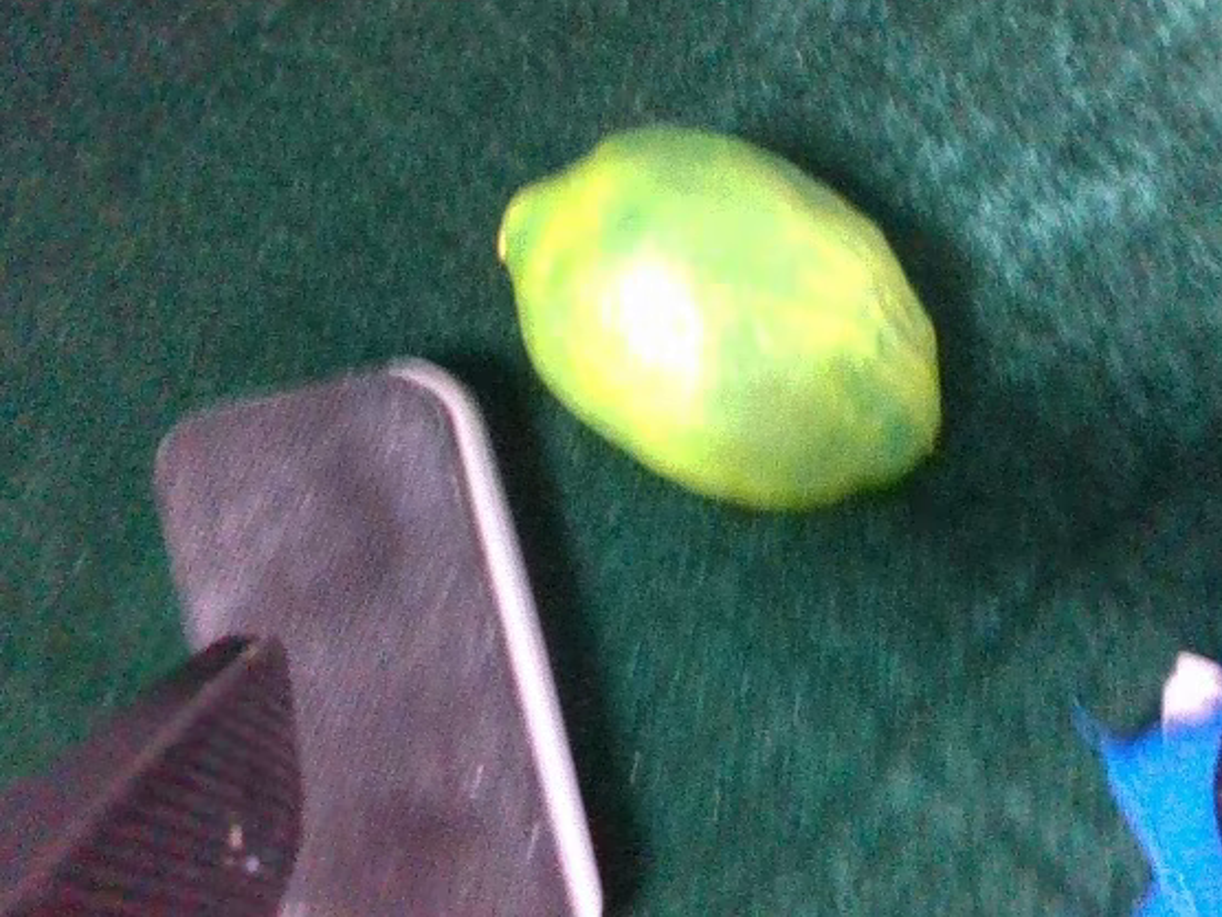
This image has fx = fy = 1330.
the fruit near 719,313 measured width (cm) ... 5.9
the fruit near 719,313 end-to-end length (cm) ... 8.8
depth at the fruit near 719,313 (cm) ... 22.5
